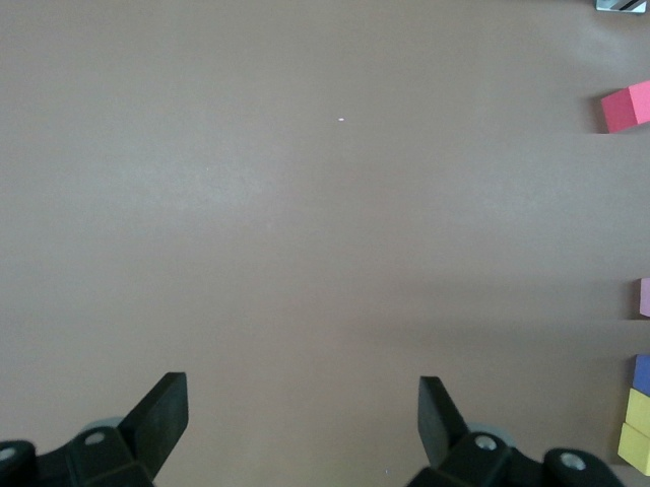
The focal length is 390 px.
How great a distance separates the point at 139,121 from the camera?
642 millimetres

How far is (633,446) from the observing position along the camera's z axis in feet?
2.198

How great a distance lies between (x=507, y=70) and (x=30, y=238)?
0.842 m

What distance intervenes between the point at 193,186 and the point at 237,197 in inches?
2.93

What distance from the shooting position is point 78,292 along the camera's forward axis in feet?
2.162

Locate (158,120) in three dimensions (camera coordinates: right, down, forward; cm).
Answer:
(-27.8, -21.0, 64.3)

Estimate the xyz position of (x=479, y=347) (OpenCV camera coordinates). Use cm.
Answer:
(26.2, 17.2, 67.8)

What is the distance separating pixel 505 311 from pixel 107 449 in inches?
26.79

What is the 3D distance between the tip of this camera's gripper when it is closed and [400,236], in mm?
521

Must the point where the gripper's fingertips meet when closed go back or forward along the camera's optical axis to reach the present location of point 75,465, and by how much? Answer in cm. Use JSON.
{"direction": "back", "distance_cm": 6.8}

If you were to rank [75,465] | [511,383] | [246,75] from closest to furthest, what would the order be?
[75,465], [246,75], [511,383]

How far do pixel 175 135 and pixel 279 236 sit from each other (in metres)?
0.239

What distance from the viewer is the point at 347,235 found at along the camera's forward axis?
661 mm

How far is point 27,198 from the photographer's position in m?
0.647

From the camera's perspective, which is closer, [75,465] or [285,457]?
[75,465]

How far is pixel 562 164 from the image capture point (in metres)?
0.660

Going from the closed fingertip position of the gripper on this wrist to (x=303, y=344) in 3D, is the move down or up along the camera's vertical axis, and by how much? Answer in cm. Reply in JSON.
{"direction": "down", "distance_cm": 10.3}

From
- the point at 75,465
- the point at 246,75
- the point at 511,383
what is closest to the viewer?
the point at 75,465

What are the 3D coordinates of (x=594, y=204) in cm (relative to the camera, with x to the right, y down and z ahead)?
(45.5, -7.4, 66.6)

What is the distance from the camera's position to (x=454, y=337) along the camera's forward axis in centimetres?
67.6

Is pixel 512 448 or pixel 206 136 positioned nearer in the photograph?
pixel 512 448

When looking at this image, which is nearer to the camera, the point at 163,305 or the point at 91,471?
the point at 91,471

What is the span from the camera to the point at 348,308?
2.197 ft

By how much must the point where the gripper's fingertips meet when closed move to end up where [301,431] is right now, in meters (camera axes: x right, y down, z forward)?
(-0.037, 0.258, 0.519)

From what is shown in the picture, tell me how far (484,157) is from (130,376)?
2.323ft

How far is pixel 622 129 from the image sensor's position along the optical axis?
0.631m

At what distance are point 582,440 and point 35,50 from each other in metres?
1.140
